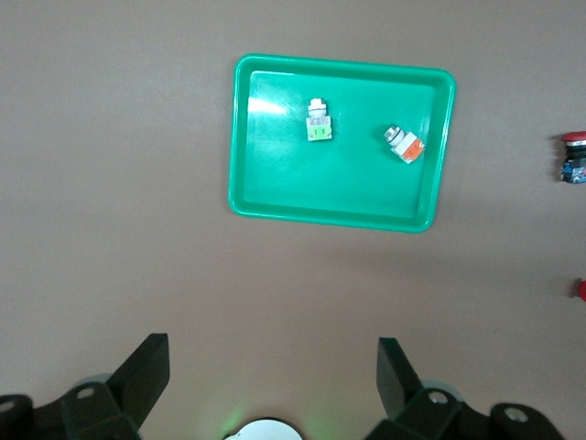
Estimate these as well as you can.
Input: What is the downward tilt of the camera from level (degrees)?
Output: 77
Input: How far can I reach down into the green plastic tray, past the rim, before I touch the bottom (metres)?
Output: 0.022
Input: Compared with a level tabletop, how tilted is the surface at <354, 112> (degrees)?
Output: 0
